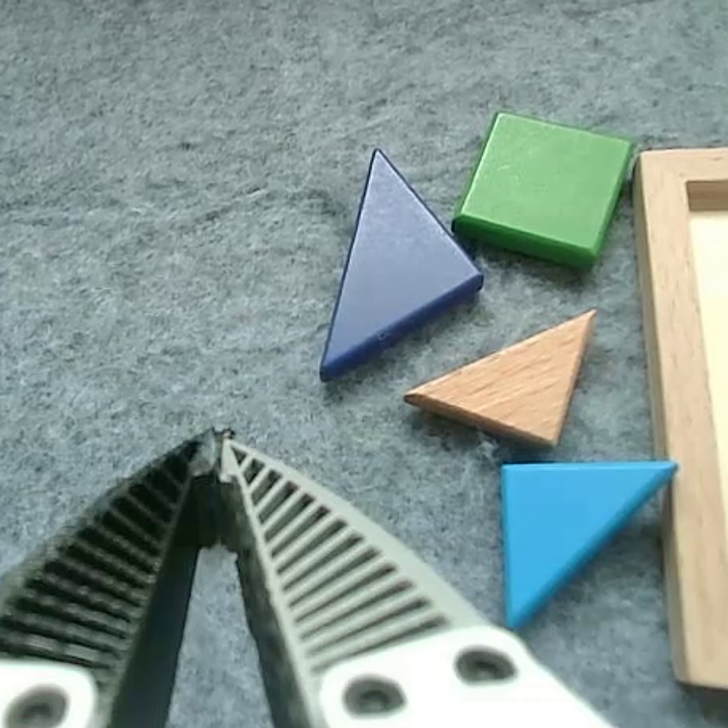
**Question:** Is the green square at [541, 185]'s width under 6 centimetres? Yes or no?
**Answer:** Yes.

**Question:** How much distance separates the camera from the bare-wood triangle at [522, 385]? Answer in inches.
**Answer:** Approximately 6.3 inches.

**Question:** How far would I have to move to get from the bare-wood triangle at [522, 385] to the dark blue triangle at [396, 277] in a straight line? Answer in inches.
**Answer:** Approximately 1.5 inches.

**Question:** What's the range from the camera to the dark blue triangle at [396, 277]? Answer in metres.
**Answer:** Approximately 0.175 metres.

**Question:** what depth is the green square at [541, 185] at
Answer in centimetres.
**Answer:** Approximately 17.6 centimetres.

